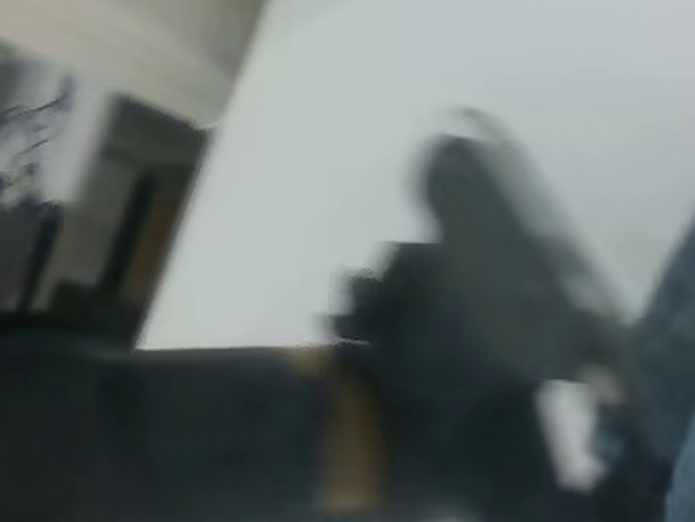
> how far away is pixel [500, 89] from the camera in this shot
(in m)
~0.72 meters
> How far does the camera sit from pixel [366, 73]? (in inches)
~34 inches
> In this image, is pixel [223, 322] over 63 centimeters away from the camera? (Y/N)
Y
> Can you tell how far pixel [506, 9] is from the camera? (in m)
~0.74 meters
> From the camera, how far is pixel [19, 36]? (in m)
~1.09 meters
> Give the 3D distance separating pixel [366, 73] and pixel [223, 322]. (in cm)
~21 centimeters
